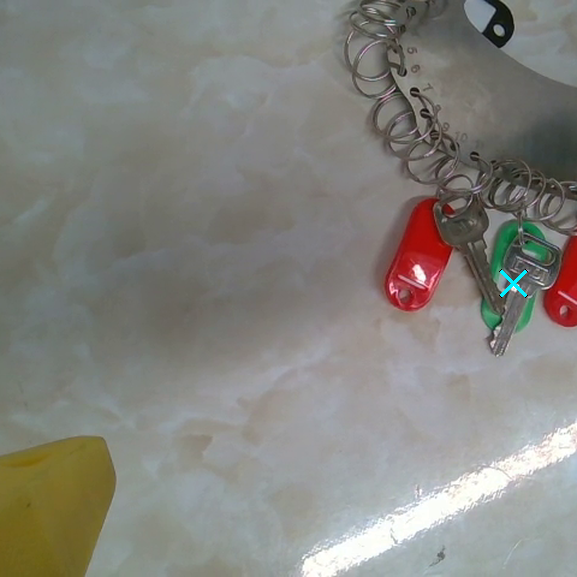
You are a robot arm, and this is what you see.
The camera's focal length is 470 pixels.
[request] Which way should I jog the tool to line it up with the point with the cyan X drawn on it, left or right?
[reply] Right.
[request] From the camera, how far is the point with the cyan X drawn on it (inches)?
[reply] 8.0 in.
